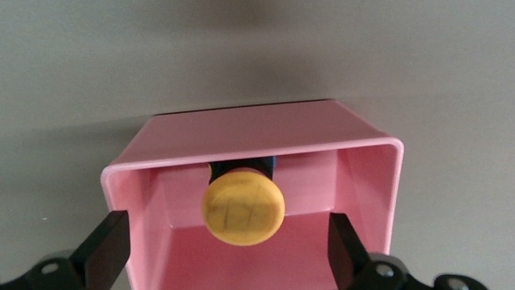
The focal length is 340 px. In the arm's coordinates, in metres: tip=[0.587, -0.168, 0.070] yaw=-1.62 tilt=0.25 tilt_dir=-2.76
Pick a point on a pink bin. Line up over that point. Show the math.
Pink bin: at (338, 164)
Where the gripper would land: (232, 221)
Gap right in the picture ≈ 0.081 m
Gap up in the picture ≈ -0.016 m, after correcting for the viewing angle (in raw pixels, the point is above the landing spot)
Picture right, in the arm's axes = (cos(yaw), sin(yaw)) = (cos(-1.62), sin(-1.62)) = (-0.049, -0.999)
Picture up, in the arm's axes = (-sin(yaw), cos(yaw)) = (0.999, -0.049)
Move = gap right · picture right + gap up · picture up = 0.081 · (-0.049, -0.999) + (-0.016) · (0.999, -0.049) = (-0.020, -0.080) m
New position = tip + move = (0.587, -0.168) + (-0.020, -0.080) = (0.567, -0.248) m
Distance to move = √((-0.020)² + (-0.080)²) = 0.082 m
Lined up before the move (within 0.02 m)? 0.082 ≥ 0.02, so no
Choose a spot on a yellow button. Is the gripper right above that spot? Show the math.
Yellow button: at (243, 205)
Where the gripper would land: (232, 221)
Gap right in the picture ≈ 0.005 m
Gap up in the picture ≈ 0.014 m
Picture right, in the arm's axes = (cos(yaw), sin(yaw)) = (cos(-1.62), sin(-1.62)) = (-0.049, -0.999)
Picture up, in the arm's axes = (-sin(yaw), cos(yaw)) = (0.999, -0.049)
Move = gap right · picture right + gap up · picture up = 0.005 · (-0.049, -0.999) + 0.014 · (0.999, -0.049) = (0.014, -0.006) m
New position = tip + move = (0.587, -0.168) + (0.014, -0.006) = (0.601, -0.174) m
Distance to move = √(0.014² + (-0.006)²) = 0.015 m
Lined up (within 0.02 m)? 0.015 < 0.02, so yes
